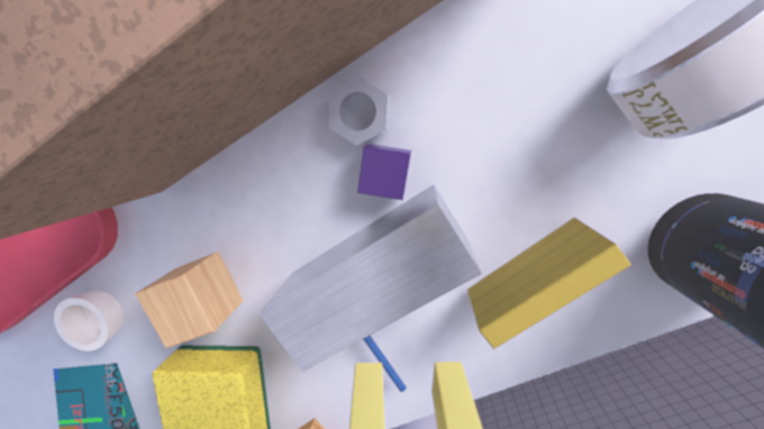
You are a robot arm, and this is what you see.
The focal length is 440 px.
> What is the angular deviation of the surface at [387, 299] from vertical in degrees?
90°.
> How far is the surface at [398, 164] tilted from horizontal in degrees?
0°.
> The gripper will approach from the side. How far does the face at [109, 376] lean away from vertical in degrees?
74°.
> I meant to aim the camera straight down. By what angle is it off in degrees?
13°.
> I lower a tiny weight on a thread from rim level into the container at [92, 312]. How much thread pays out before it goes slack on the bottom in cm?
1.8 cm.
